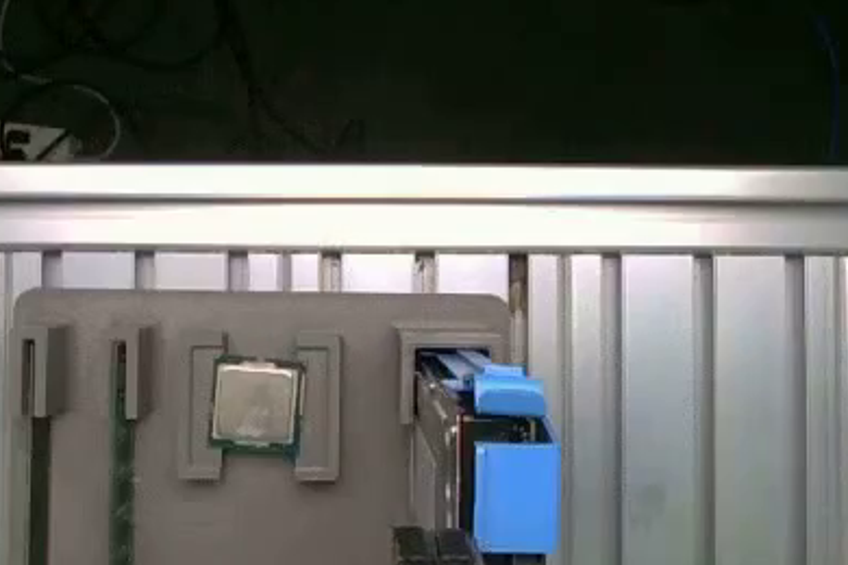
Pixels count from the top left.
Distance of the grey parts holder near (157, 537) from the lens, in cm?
35.4 centimeters
